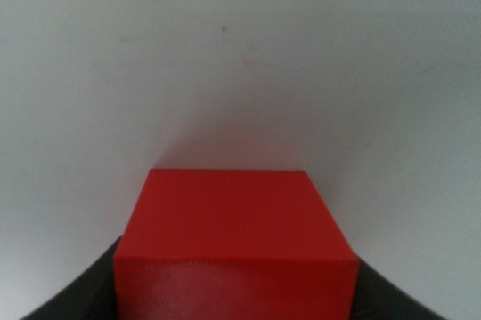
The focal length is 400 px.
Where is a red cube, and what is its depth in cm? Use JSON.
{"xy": [233, 233], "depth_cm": 9.8}
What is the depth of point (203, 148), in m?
0.136
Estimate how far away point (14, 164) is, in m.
0.138
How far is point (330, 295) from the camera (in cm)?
9.1
